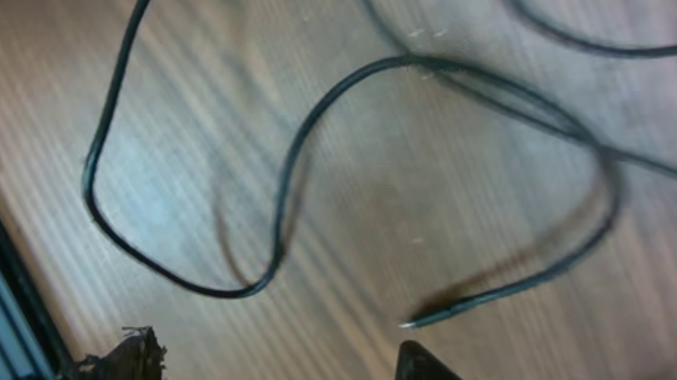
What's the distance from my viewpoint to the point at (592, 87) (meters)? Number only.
0.217

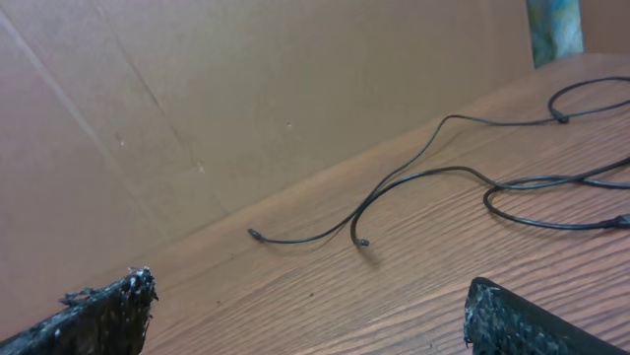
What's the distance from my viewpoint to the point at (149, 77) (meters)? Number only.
0.551

